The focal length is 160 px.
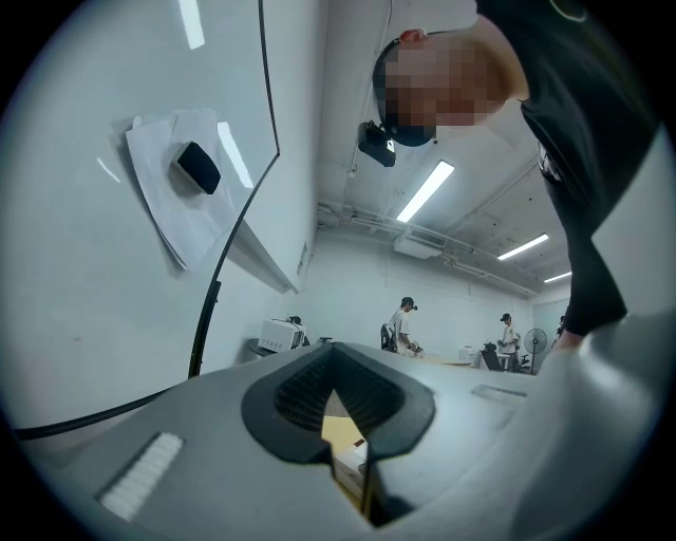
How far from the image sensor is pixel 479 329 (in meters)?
3.36

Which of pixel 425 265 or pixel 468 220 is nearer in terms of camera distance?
pixel 468 220

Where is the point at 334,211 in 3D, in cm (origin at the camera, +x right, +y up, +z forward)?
(-6.0, 109.2, 299.1)

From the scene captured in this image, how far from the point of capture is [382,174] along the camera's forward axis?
2292 millimetres

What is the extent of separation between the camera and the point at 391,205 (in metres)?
2.88

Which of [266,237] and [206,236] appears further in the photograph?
[266,237]

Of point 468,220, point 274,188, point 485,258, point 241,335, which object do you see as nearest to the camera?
point 274,188

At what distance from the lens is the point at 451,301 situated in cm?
349.1

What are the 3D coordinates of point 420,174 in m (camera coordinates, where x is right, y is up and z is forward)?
(1.307, 1.462, 2.123)

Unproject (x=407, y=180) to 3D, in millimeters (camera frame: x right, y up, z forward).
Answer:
(1131, 1428, 2275)

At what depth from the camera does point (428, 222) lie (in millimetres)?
3114

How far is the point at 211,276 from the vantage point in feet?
1.27

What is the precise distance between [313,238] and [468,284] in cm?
432.3

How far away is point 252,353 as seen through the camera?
4.929 feet

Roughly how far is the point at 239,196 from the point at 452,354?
4.72 metres

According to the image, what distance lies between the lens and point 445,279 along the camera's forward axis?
11.940 feet

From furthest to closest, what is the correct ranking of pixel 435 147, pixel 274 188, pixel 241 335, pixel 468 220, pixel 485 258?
pixel 485 258, pixel 468 220, pixel 435 147, pixel 241 335, pixel 274 188

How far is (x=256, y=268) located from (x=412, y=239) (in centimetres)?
288.0

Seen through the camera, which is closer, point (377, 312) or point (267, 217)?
point (267, 217)

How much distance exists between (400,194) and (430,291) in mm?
2345

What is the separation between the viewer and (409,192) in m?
2.50

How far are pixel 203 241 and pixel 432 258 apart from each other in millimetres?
4432

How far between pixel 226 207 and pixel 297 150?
1143 mm
